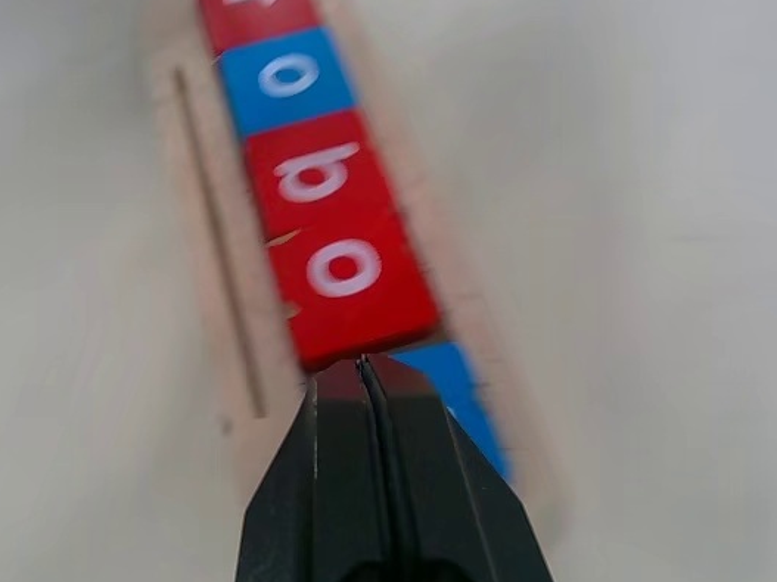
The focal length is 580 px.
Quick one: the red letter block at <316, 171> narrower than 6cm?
Yep
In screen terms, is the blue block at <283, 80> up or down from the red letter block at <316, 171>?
up
